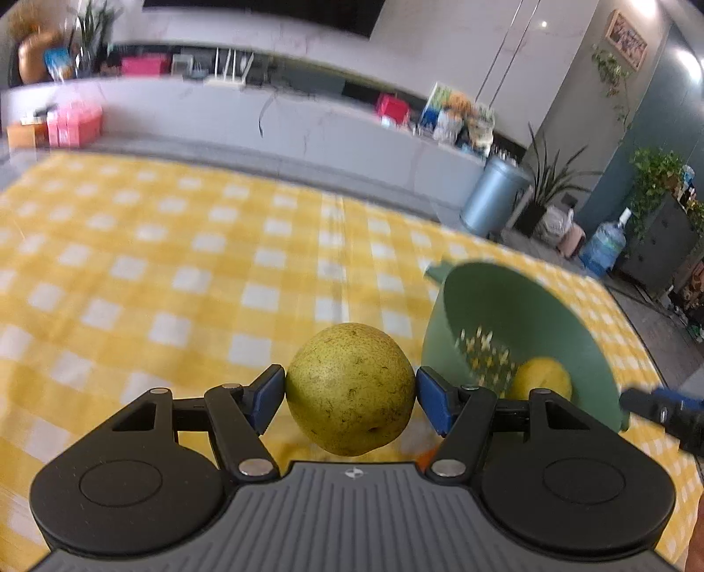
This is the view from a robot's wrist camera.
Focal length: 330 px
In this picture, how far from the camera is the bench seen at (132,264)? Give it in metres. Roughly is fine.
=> 0.24 metres.
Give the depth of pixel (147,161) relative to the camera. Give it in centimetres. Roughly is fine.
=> 36 centimetres.
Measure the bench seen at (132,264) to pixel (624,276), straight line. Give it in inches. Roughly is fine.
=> 128 inches.
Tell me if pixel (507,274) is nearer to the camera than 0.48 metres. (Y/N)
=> Y.
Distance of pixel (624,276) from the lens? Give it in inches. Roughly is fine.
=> 86 inches.
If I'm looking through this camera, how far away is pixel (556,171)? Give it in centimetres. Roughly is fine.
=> 181 centimetres.
